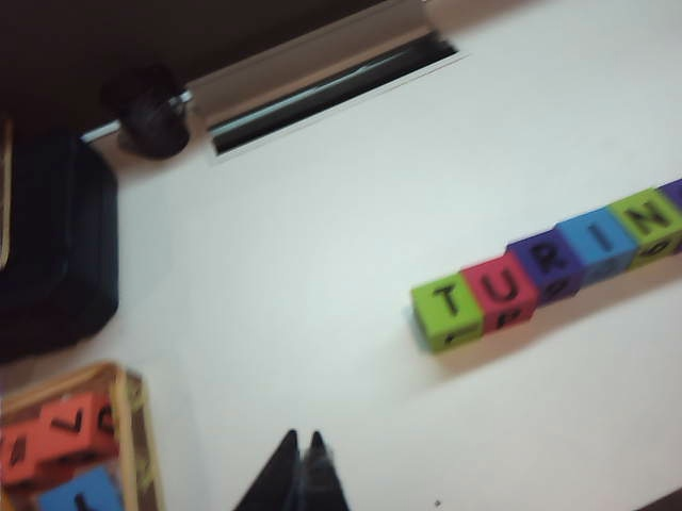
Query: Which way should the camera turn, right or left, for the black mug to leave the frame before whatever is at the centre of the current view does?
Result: right
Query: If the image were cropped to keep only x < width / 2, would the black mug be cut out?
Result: no
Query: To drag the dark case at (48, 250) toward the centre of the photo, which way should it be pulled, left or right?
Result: right
